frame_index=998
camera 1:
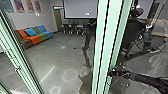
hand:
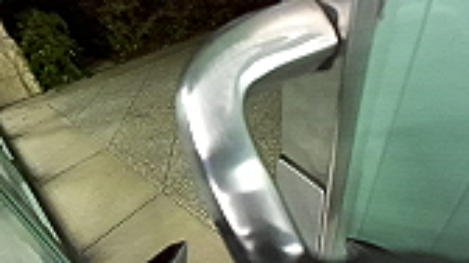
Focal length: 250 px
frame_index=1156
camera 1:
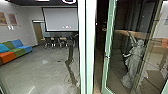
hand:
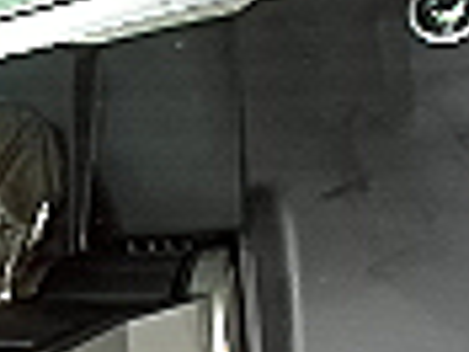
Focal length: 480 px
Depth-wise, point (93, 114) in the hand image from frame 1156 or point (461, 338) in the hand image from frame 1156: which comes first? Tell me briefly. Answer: Point (461, 338) in the hand image from frame 1156 sits closer.
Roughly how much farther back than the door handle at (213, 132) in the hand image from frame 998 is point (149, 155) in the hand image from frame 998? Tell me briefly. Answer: It's 1.413 m deeper.
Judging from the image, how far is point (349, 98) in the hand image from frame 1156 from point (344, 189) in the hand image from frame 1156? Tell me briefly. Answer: Straight line: 0.079 m.
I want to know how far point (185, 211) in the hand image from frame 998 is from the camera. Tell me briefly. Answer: Maybe 1.137 m.
